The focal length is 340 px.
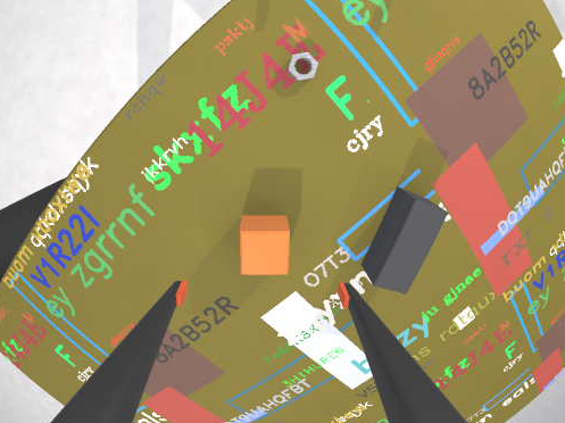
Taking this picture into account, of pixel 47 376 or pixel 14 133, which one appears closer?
pixel 47 376

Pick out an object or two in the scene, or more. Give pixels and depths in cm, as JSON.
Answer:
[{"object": "cube", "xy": [264, 245], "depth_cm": 23.9}, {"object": "nut", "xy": [308, 59], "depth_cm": 22.4}, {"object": "box", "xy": [403, 241], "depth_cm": 24.4}]

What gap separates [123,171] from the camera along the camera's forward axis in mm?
249

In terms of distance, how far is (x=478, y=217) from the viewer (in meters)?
0.28

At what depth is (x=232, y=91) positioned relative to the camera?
23.6 cm

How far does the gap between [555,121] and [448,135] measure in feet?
0.47

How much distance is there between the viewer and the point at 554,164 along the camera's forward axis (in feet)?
0.90

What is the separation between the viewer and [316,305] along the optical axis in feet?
0.99

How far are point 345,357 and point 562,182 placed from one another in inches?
12.15

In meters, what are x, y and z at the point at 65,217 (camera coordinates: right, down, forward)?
(-0.195, 0.007, 0.258)

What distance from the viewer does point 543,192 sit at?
284mm

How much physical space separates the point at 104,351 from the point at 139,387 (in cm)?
28.2

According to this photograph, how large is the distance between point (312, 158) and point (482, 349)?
1.074ft

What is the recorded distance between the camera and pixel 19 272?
0.893ft

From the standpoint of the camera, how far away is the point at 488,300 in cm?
32.1

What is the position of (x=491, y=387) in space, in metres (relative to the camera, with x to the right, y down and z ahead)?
(0.308, 0.258, 0.379)

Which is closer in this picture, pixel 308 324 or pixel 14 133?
pixel 308 324
